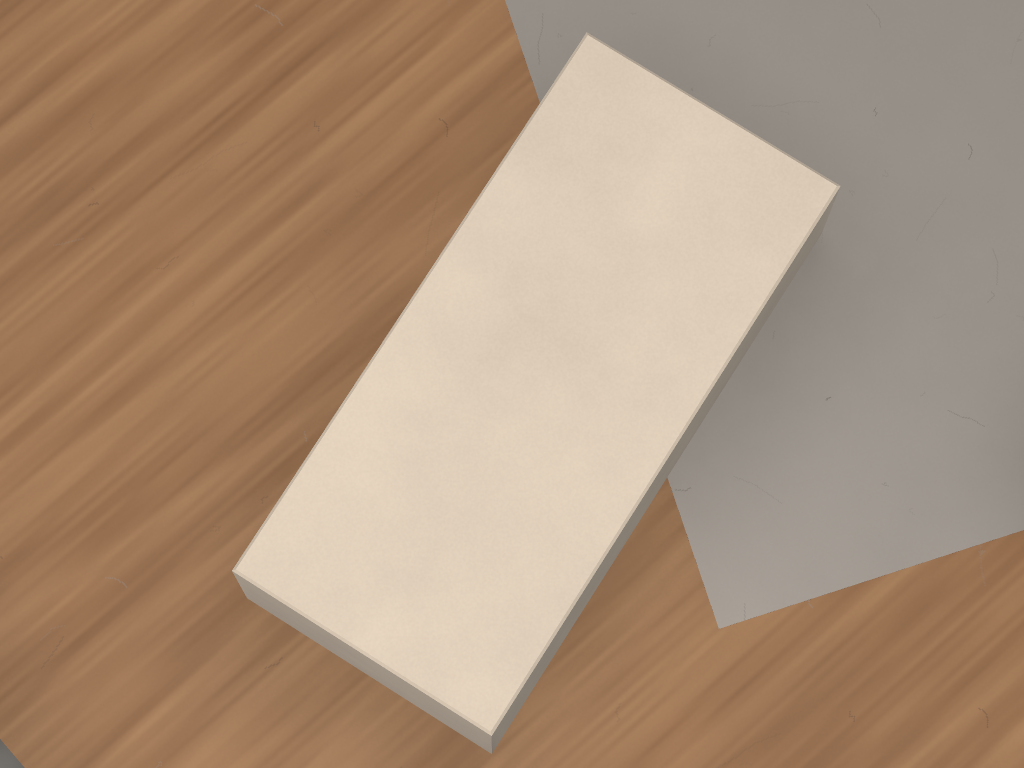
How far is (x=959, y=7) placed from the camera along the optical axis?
91.8 cm

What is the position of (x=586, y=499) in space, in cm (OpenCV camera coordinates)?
(2.0, 3.1, 83.3)

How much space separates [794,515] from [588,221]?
10.7cm

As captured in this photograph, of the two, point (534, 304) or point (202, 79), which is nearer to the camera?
point (534, 304)

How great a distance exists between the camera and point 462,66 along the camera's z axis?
2.996 feet

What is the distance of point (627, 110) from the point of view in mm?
855

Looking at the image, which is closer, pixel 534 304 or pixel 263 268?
pixel 534 304

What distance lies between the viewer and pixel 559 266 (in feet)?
2.774

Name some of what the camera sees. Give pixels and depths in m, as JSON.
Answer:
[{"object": "box", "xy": [536, 391], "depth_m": 0.838}]

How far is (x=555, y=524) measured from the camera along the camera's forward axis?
831 mm

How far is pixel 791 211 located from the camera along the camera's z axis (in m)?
0.849

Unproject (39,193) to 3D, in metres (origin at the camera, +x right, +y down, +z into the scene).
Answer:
(-0.136, -0.055, 0.905)

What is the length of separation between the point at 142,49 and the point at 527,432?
175 mm

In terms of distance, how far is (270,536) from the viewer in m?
0.830

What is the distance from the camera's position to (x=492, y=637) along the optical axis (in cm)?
82.5

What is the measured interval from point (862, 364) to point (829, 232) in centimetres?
4.0

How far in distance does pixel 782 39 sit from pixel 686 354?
12.3 centimetres

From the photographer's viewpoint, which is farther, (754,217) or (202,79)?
(202,79)
